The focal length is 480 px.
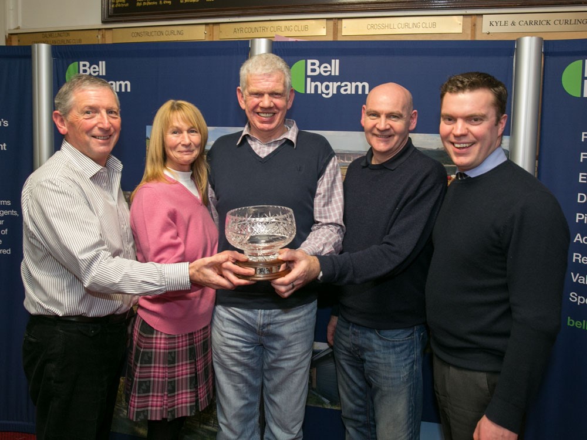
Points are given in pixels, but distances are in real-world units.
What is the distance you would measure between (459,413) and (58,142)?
250 cm

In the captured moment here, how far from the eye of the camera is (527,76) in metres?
2.21

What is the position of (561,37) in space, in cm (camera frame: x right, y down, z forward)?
(168, -115, 302)

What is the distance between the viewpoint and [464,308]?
163cm

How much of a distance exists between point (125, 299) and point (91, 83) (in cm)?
90

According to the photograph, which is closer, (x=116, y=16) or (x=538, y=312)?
(x=538, y=312)

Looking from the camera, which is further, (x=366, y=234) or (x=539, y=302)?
(x=366, y=234)

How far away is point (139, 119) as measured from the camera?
268 centimetres

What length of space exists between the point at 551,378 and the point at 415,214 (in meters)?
1.21

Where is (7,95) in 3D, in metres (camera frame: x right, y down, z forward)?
(-1.68, -0.73, 2.83)

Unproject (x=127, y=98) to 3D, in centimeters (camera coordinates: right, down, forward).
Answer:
(-93, -67, 268)

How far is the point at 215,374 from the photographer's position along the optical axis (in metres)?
2.10

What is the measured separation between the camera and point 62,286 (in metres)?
1.89

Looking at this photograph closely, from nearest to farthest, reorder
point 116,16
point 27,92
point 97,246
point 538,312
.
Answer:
1. point 538,312
2. point 97,246
3. point 27,92
4. point 116,16

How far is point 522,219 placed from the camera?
145 cm

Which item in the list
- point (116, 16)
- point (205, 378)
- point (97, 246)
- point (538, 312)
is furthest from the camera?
point (116, 16)

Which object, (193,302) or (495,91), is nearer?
(495,91)

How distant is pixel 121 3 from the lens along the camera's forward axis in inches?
142

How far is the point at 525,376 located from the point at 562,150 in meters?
1.27

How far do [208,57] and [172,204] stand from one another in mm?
978

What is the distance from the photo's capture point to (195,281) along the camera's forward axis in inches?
73.4

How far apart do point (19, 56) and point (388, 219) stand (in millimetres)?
2334

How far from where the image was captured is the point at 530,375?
4.75 feet
